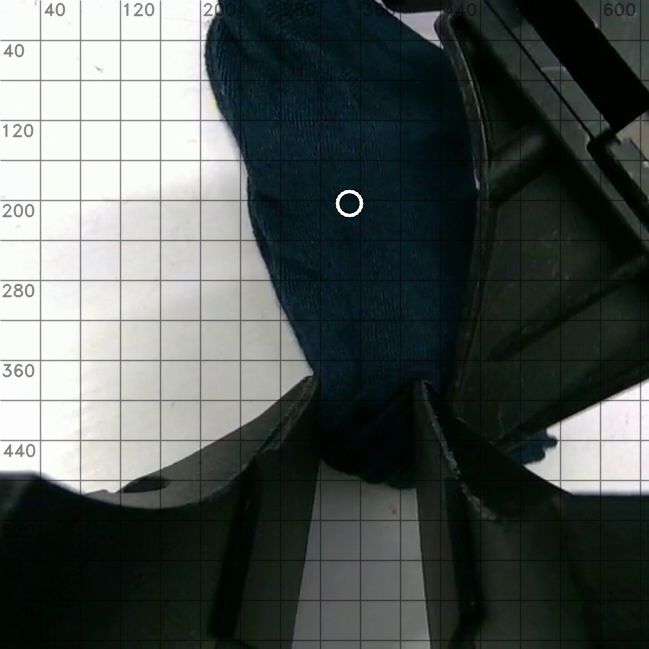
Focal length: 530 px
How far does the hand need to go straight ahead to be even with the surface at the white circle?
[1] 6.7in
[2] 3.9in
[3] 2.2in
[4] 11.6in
[3]
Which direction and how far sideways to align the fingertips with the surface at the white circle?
left by 0.3in
